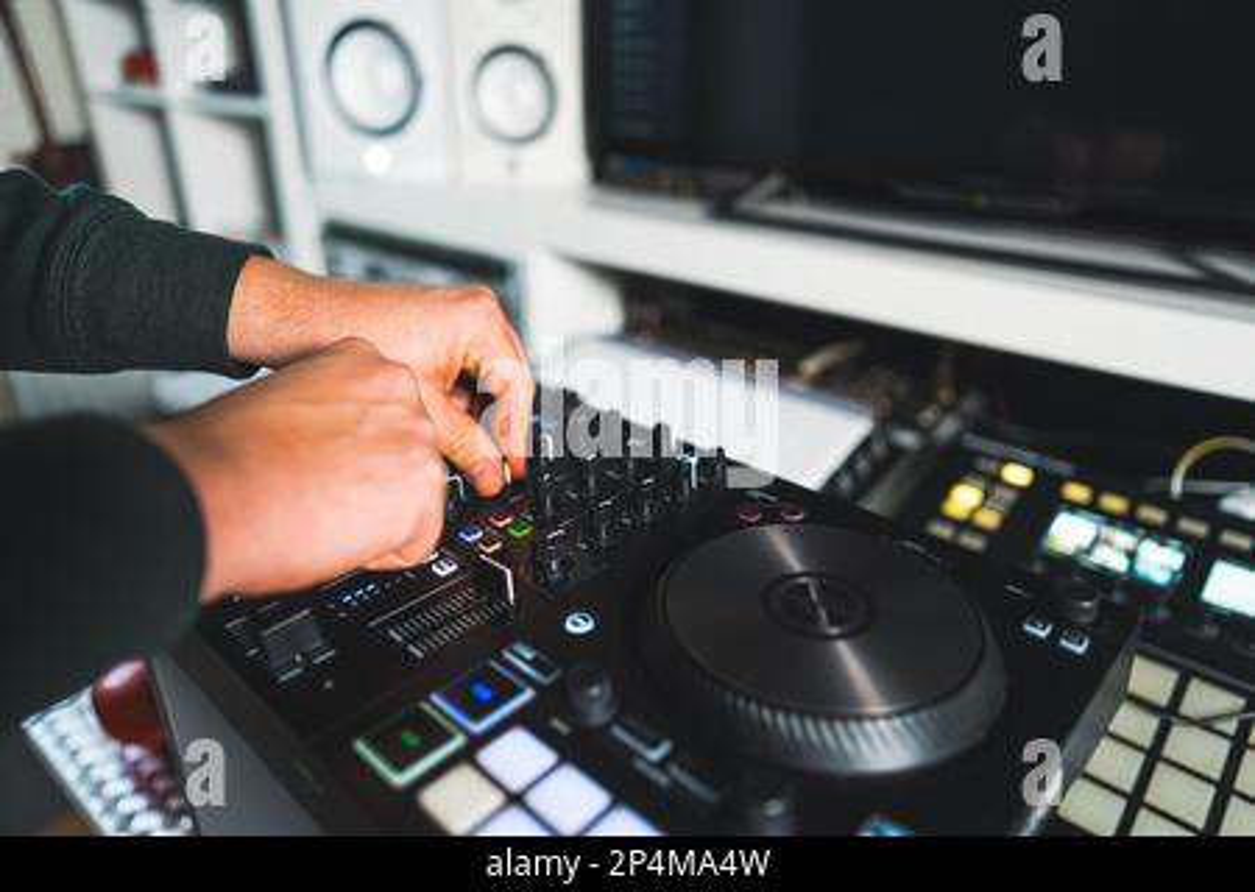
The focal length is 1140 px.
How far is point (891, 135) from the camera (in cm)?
91.4
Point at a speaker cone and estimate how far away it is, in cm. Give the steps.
Pixel: (372, 79)
Opposite edges: (352, 23), (394, 132)
Apparent span = sqrt((394 - 352)^2 + (132 - 23)^2) = 117 px
Real span ≈ 11.6 cm
Distance = focal length * real span / apparent span = 1140 * 11.6 / 117 = 113.0 cm
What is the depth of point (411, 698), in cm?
48.6
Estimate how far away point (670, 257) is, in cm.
94.4
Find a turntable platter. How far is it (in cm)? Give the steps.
Pixel: (826, 650)
Opposite edges: (653, 603), (1002, 695)
Apparent span = sqrt((1002 - 653)^2 + (695 - 603)^2) = 361 px
Real span ≈ 15.6 cm
Distance = focal length * real span / apparent span = 1140 * 15.6 / 361 = 49.3 cm
